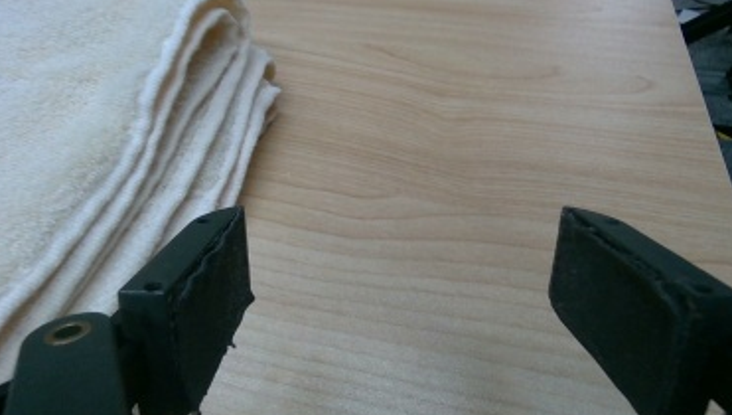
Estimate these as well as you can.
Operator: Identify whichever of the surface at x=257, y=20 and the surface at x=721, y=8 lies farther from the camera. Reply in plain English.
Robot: Between the surface at x=721, y=8 and the surface at x=257, y=20, the one that lies farther from the camera is the surface at x=721, y=8.
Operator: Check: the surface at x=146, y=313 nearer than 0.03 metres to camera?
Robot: no
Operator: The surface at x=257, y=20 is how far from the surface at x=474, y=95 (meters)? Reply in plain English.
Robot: Going straight from the surface at x=474, y=95 to the surface at x=257, y=20 covers 0.132 metres.
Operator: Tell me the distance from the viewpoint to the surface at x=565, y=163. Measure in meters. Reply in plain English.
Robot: By my estimate, the surface at x=565, y=163 is 0.173 metres from the camera.
